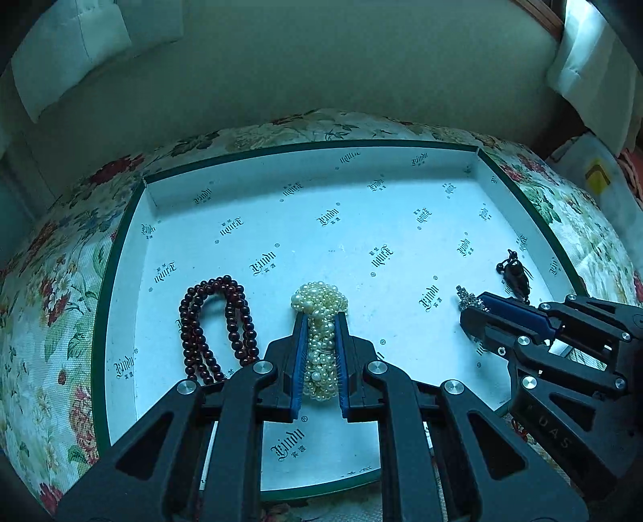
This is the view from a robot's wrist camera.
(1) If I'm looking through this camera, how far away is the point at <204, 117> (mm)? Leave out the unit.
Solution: 323
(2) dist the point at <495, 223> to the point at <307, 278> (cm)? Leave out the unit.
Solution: 18.4
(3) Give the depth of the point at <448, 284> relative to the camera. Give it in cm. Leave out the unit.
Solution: 15.3
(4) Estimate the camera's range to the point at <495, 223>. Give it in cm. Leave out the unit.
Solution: 19.1
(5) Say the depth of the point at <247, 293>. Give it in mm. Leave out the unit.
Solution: 144
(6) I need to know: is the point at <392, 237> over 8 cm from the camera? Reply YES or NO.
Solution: YES.
